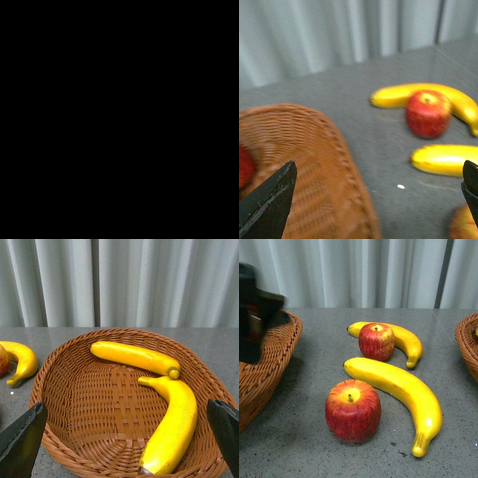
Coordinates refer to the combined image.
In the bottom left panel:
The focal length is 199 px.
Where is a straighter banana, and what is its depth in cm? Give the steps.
Position in the image: (134, 357)
Edge pixels: (133, 366), (139, 346)
Span in the image = √((139 − 133)² + (366 − 346)²) = 21 px
Physical span ≈ 4.0 cm
Distance = focal length × physical span ÷ span in the image = 199 × 4.0 ÷ 21 = 37.9 cm
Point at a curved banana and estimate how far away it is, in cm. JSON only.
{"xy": [172, 428], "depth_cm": 23.0}
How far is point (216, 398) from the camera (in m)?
0.260
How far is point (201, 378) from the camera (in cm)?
30.3
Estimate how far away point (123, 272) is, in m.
0.595
